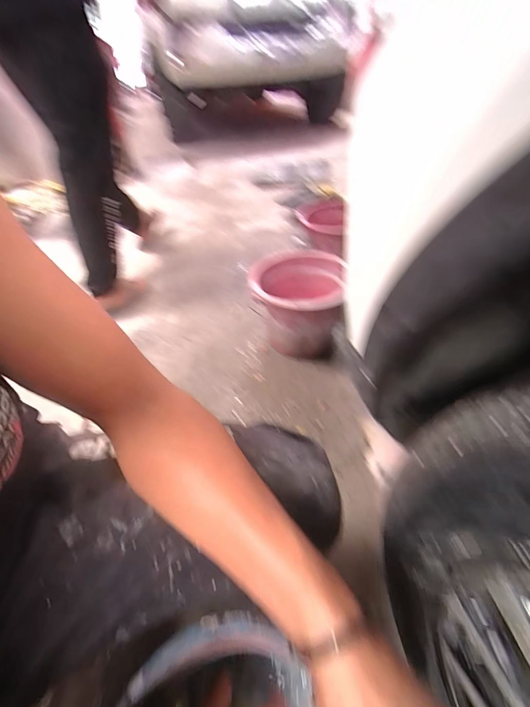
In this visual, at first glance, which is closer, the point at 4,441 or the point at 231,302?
the point at 4,441

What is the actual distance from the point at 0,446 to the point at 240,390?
64.1cm

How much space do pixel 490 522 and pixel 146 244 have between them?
154.4cm

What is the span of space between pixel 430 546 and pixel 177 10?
2.742 metres

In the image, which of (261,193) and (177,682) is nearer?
(177,682)

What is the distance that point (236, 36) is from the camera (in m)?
1.620

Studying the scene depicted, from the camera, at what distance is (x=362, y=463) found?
650 millimetres

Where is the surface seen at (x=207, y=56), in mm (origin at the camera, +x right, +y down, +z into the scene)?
(-364, -1887, 1895)

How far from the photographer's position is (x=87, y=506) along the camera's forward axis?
27.8 cm

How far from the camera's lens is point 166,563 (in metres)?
0.265

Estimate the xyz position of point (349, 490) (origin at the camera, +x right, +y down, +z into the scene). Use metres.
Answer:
(0.179, 0.290, 0.628)

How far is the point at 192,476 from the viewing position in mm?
237

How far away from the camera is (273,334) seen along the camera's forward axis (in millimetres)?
861

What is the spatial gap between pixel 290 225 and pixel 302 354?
34.65 inches

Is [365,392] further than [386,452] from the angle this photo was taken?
No

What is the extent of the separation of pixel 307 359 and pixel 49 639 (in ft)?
2.384

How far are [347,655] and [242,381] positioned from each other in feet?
2.236

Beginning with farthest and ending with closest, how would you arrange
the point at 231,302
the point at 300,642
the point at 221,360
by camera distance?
1. the point at 231,302
2. the point at 221,360
3. the point at 300,642

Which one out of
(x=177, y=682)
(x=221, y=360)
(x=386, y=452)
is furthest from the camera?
(x=221, y=360)

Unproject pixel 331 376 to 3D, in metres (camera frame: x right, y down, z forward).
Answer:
(0.180, 0.062, 0.807)

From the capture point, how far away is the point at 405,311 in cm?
20.3

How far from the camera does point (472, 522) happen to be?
207mm

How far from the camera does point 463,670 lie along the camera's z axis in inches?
11.14
